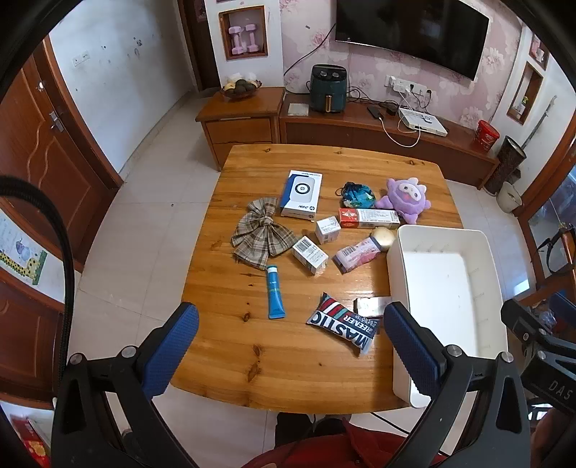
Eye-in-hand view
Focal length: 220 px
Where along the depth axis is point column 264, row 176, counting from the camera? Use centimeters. 50.6 centimeters
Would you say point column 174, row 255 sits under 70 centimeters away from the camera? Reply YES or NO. NO
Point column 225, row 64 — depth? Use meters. 1.082 meters
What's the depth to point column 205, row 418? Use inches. 27.5 inches
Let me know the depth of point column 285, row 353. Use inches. 12.9 inches
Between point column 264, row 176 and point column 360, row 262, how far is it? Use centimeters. 29.4 centimeters
